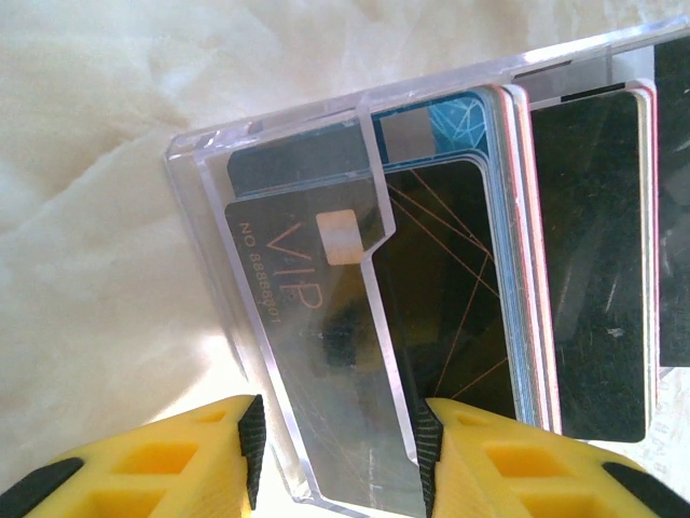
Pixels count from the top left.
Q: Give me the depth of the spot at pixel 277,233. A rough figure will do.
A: ~0.09 m
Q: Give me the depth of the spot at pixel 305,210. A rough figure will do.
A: ~0.08 m
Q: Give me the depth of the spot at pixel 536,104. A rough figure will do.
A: ~0.09 m
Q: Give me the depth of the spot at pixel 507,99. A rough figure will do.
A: ~0.07 m
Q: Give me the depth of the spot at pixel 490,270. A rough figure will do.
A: ~0.07 m
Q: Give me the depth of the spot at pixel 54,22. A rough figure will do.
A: ~0.08 m
